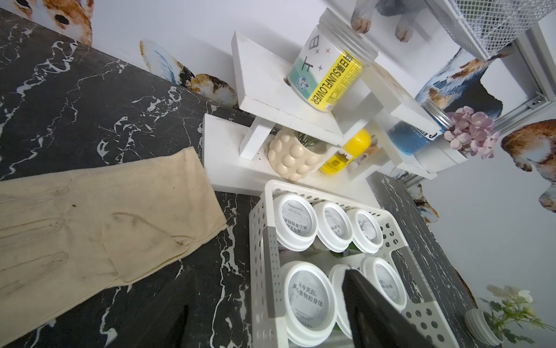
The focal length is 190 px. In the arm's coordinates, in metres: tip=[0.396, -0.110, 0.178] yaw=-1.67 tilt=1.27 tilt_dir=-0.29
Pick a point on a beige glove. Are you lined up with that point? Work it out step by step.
Beige glove: pixel (93, 227)
Where the gripper would land if lowered vertically: (192, 323)
Offset right in the picture ≈ -0.115 m
Offset up in the picture ≈ 0.065 m
Picture right, in the arm's axes = (cos(yaw), sin(yaw)) = (cos(-1.67), sin(-1.67)) = (-0.099, -0.995)
Picture up, in the arm's axes = (-sin(yaw), cos(yaw)) = (0.995, -0.099)
Move = offset right × picture right + offset up × picture up = -0.115 × (-0.099, -0.995) + 0.065 × (0.995, -0.099) = (0.076, 0.108) m
New position = tip + move = (0.396, -0.110) + (0.076, 0.108) = (0.472, -0.002) m
Length of the move = √(0.076² + 0.108²) = 0.132 m
Lined up (within 0.02 m)? 0.132 ≥ 0.02, so no
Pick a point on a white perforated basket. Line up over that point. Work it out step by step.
White perforated basket: pixel (423, 314)
Where the gripper would land if lowered vertically: (192, 323)
Offset right in the picture ≈ 0.367 m
Offset up in the picture ≈ 0.027 m
Picture right, in the arm's axes = (cos(yaw), sin(yaw)) = (cos(-1.67), sin(-1.67)) = (-0.099, -0.995)
Picture up, in the arm's axes = (-sin(yaw), cos(yaw)) = (0.995, -0.099)
Move = offset right × picture right + offset up × picture up = 0.367 × (-0.099, -0.995) + 0.027 × (0.995, -0.099) = (-0.009, -0.368) m
New position = tip + move = (0.396, -0.110) + (-0.009, -0.368) = (0.387, -0.478) m
Length of the move = √((-0.009)² + (-0.368)²) = 0.368 m
Lined up to begin with (within 0.02 m)? 0.368 ≥ 0.02, so no
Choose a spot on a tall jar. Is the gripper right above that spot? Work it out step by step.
Tall jar: pixel (336, 53)
Where the gripper would land if lowered vertically: (192, 323)
Offset right in the picture ≈ 0.050 m
Offset up in the picture ≈ 0.215 m
Picture right, in the arm's axes = (cos(yaw), sin(yaw)) = (cos(-1.67), sin(-1.67)) = (-0.099, -0.995)
Picture up, in the arm's axes = (-sin(yaw), cos(yaw)) = (0.995, -0.099)
Move = offset right × picture right + offset up × picture up = 0.050 × (-0.099, -0.995) + 0.215 × (0.995, -0.099) = (0.209, -0.071) m
New position = tip + move = (0.396, -0.110) + (0.209, -0.071) = (0.605, -0.181) m
Length of the move = √(0.209² + (-0.071)²) = 0.221 m
Lined up (within 0.02 m)? 0.221 ≥ 0.02, so no
